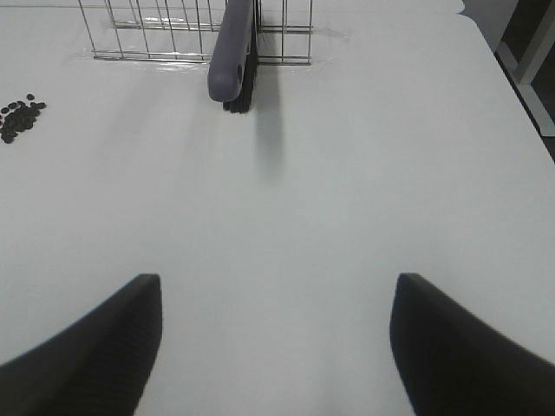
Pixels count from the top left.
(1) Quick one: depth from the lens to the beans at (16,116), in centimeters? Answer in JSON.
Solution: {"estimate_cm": 52.2}
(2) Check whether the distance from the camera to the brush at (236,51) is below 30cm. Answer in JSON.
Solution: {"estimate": false}
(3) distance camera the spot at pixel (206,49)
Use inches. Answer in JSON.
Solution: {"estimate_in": 24.4}
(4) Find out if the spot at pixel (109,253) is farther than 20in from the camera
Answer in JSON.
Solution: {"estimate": false}
